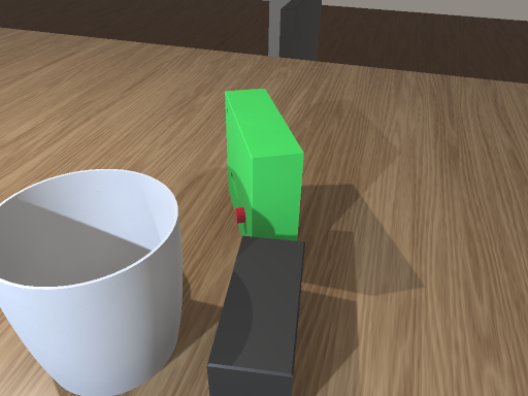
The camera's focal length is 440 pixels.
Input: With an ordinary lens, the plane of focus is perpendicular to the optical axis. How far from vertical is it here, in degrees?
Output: 35°
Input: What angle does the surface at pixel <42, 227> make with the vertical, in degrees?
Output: 3°
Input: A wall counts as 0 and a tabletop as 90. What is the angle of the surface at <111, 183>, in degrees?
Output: 0°
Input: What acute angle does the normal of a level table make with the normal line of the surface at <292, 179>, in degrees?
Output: 90°
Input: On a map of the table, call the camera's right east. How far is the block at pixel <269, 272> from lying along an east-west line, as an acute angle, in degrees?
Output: 82°
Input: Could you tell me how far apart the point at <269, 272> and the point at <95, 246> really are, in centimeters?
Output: 11.9 cm
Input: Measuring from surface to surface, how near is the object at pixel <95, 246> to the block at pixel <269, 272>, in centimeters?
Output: 2.6 cm
